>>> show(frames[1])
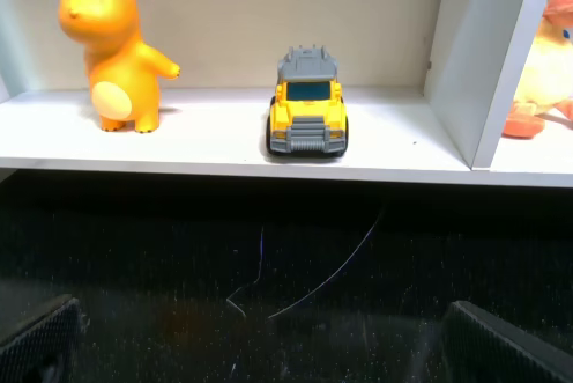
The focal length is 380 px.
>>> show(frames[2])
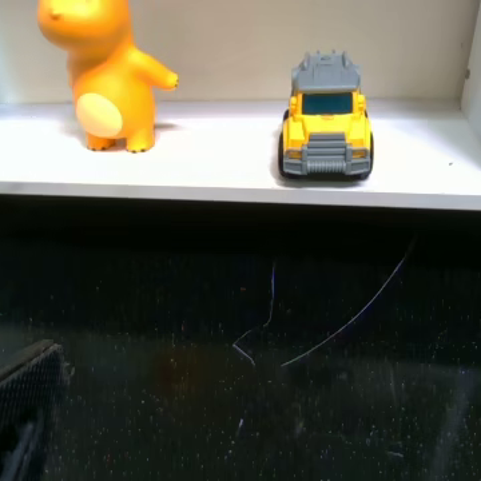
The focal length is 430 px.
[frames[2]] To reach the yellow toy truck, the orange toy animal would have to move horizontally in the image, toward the right.
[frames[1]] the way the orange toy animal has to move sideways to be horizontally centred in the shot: right.
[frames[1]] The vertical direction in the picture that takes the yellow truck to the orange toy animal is up.
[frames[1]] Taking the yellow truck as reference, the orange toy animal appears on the left side in the photo.
